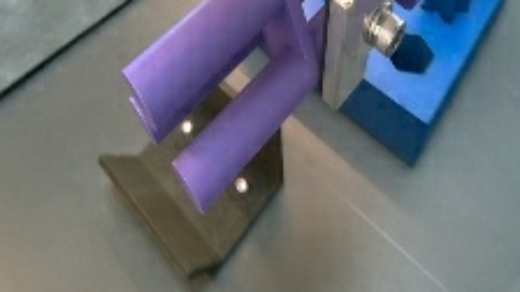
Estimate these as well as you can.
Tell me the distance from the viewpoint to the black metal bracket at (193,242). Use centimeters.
28.6
